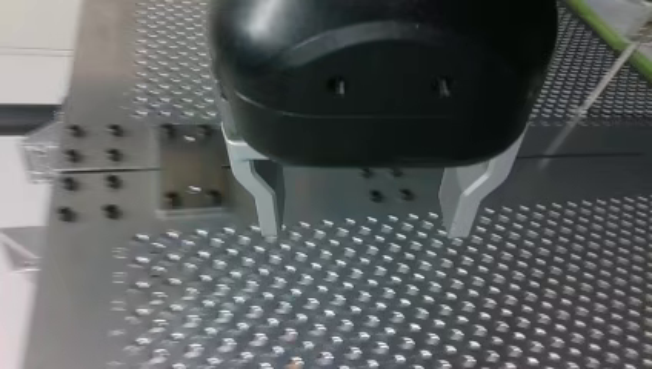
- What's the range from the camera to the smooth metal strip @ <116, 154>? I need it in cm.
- approximately 38 centimeters
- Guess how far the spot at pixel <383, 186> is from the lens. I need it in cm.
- approximately 42 centimeters
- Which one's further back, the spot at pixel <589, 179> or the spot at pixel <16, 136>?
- the spot at pixel <589, 179>
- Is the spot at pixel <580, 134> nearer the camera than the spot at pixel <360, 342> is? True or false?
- false
